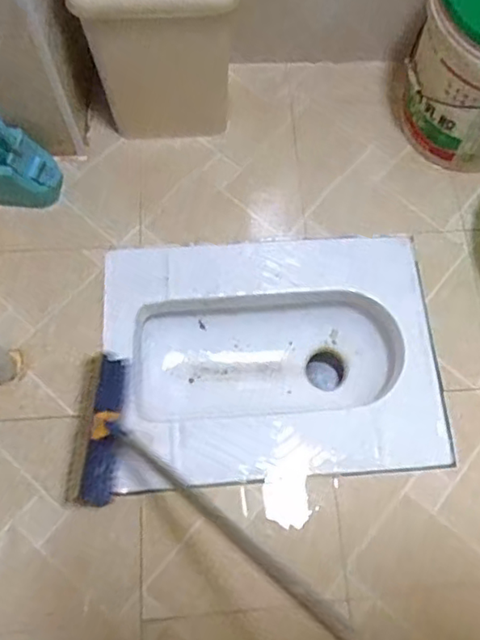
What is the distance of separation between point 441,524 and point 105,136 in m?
0.904

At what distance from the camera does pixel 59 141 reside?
42.79 inches

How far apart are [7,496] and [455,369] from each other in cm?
74.7

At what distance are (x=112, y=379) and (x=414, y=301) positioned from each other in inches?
20.83

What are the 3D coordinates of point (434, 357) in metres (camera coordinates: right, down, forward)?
(0.334, 0.064, 1.018)

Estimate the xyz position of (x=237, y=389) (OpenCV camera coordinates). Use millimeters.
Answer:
(-3, 130, 1123)

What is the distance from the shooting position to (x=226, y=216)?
111.5cm

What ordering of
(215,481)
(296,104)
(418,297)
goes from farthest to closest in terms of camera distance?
1. (296,104)
2. (418,297)
3. (215,481)

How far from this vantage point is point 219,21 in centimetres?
87.8

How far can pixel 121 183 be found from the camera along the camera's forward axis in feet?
3.715

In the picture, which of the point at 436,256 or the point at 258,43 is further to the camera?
the point at 258,43

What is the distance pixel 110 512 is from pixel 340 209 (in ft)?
2.138

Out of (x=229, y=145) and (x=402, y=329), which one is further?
(x=229, y=145)

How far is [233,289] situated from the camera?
1060 millimetres

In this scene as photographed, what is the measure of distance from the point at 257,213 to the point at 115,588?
0.659 m

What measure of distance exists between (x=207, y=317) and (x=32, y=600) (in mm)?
531

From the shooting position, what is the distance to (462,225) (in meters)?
1.100

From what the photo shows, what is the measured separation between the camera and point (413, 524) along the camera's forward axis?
0.936 metres

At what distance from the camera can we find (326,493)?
0.956 m

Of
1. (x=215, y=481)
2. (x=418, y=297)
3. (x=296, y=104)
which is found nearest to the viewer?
(x=215, y=481)

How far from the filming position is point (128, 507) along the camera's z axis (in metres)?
0.915

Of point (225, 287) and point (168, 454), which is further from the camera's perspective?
point (225, 287)

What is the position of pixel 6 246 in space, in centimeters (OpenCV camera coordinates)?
(-41.5, -13.1, 108.3)
